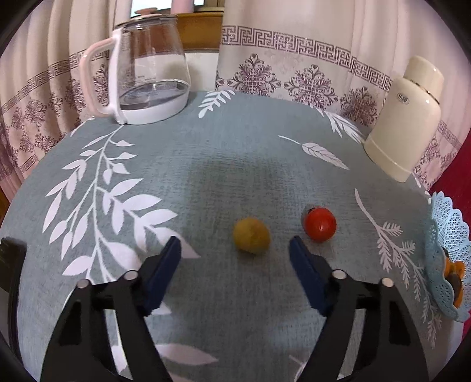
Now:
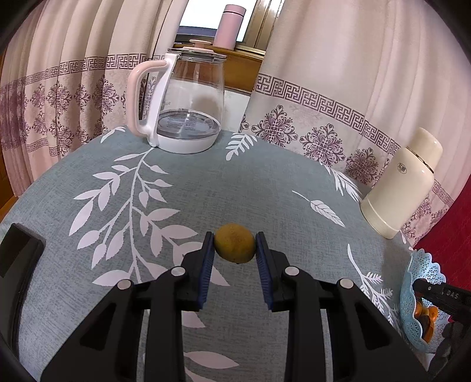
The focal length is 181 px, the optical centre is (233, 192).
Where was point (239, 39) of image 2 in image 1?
[198, 3]
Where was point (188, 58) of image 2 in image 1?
[135, 27]
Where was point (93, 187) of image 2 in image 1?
[63, 179]
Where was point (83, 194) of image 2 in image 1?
[54, 189]
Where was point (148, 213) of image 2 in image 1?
[110, 189]
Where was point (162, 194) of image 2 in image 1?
[125, 166]
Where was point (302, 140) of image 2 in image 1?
[286, 86]
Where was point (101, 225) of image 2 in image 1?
[69, 213]
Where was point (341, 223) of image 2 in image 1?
[342, 166]
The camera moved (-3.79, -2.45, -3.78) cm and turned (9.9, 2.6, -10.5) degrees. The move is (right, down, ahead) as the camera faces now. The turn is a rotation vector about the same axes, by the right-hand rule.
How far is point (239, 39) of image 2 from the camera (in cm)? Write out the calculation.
Match in image 1: (198, 3)
Lens distortion: too large to triangulate
Depth by eye ~ 46.5 cm
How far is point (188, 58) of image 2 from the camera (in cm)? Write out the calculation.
Match in image 1: (135, 27)
Lens distortion: too large to triangulate
Depth by eye ~ 22.4 cm
